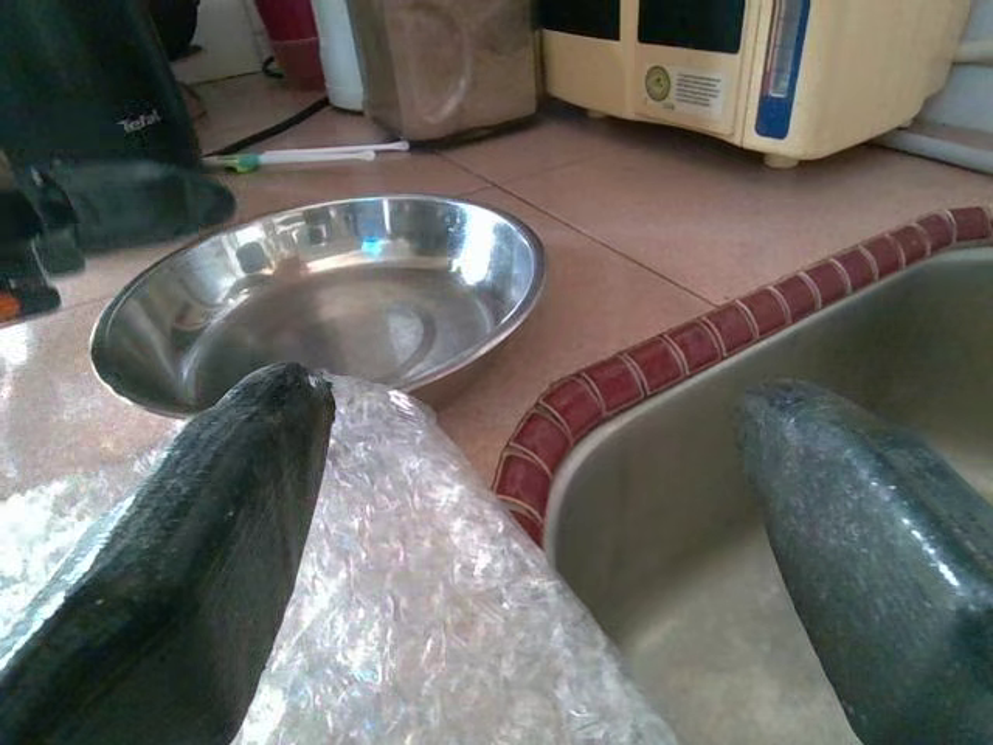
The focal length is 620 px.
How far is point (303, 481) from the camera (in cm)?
8.7
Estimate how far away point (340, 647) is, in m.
0.112
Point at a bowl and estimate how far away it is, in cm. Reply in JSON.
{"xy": [325, 286], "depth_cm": 29.8}
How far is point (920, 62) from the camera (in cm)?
32.1
